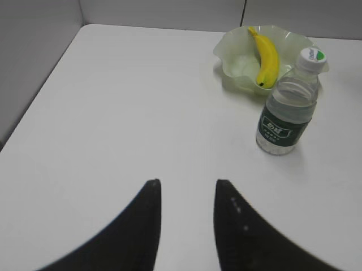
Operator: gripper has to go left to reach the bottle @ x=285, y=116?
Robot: No.
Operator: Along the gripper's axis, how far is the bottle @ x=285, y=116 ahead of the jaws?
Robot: 260 mm.
